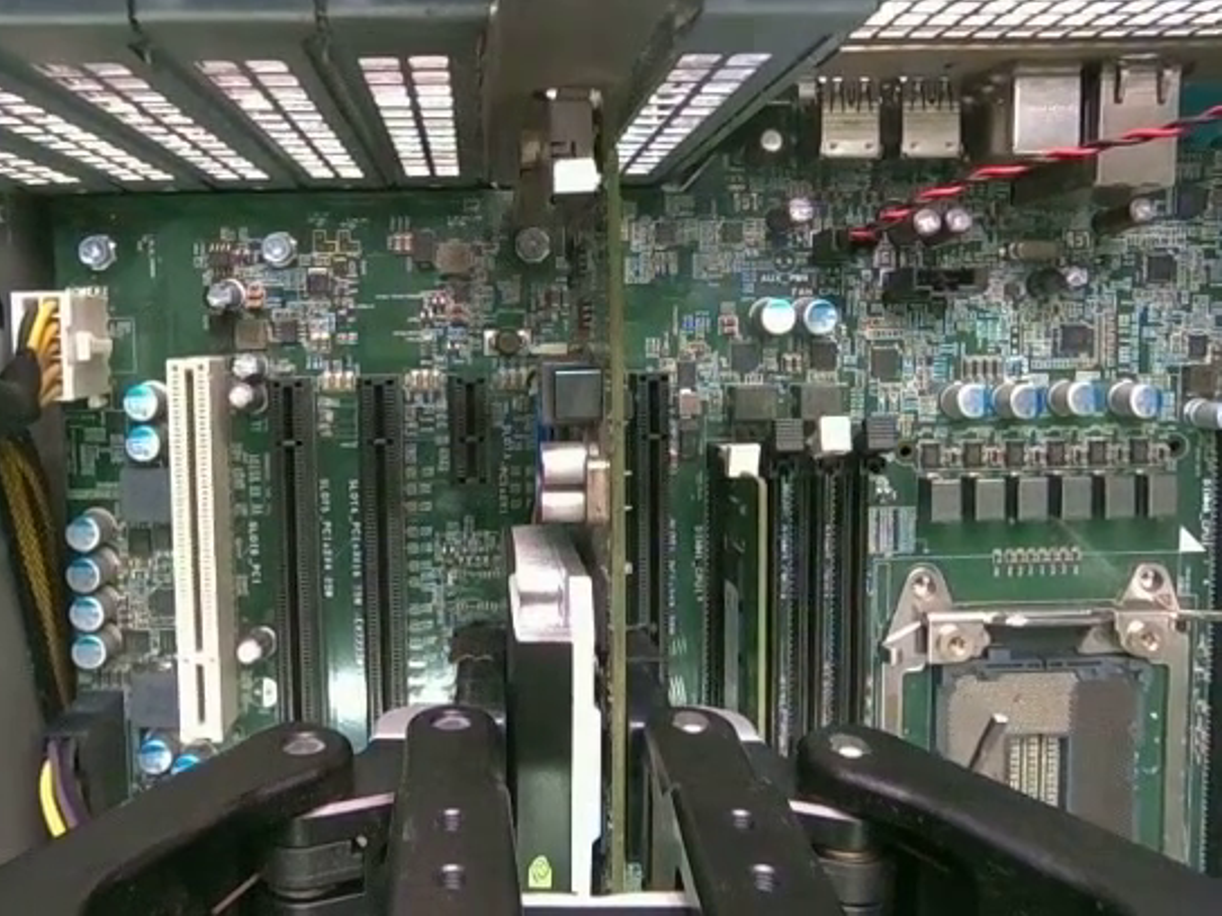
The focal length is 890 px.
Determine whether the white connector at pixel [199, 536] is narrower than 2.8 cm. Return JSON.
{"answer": true}

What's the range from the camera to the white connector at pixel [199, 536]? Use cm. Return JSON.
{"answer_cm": 19.4}

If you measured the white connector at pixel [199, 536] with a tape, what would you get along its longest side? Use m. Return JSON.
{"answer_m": 0.085}

